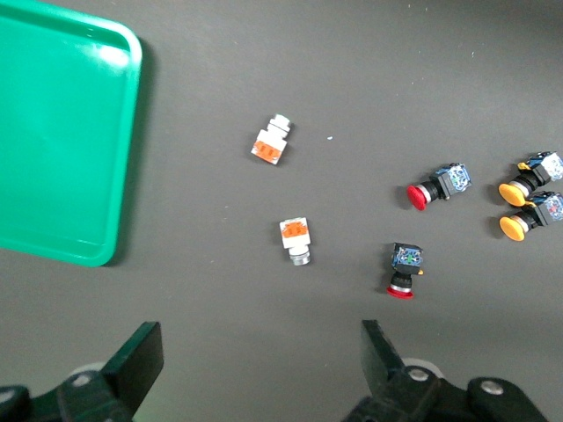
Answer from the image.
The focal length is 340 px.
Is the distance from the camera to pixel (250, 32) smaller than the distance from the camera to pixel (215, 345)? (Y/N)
Y
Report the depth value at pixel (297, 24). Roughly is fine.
roughly 44 centimeters
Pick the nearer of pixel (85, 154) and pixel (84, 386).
pixel (84, 386)
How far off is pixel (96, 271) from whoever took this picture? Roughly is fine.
roughly 52 centimeters
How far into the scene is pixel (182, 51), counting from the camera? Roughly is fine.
roughly 45 centimeters
